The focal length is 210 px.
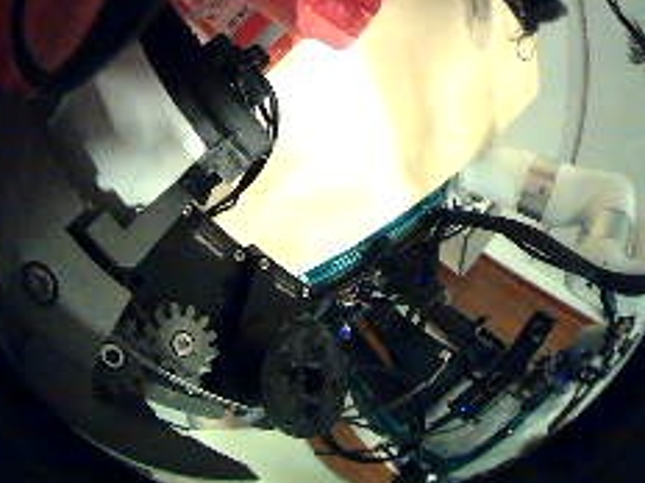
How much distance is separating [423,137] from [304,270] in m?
0.177

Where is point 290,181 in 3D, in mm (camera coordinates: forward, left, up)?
(149, 23, 42)

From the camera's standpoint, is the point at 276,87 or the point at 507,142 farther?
the point at 507,142

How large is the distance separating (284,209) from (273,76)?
0.322ft

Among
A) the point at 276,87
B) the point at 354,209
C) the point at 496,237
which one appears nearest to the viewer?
the point at 276,87

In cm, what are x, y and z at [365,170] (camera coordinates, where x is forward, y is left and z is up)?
(17.2, -3.7, 5.8)

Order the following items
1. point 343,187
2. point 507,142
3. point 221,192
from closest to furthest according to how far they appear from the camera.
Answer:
point 221,192
point 343,187
point 507,142

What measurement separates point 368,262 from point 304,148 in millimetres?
247

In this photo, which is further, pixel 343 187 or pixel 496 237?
pixel 496 237

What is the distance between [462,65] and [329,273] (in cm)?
32.2

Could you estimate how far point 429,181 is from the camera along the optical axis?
226 mm

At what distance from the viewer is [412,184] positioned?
21.4cm

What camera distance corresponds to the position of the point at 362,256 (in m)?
0.342

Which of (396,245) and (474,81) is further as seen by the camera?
(396,245)

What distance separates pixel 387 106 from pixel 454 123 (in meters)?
0.113

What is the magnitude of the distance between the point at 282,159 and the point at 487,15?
327 millimetres

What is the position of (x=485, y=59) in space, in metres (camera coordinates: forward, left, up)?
(0.155, -0.222, 0.197)

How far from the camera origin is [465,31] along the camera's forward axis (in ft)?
0.392

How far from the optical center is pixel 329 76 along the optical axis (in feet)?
0.351

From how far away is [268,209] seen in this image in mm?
157

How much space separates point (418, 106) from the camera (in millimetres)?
154

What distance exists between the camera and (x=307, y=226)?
7.24 inches

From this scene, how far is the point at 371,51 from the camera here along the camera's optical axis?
4.10 inches
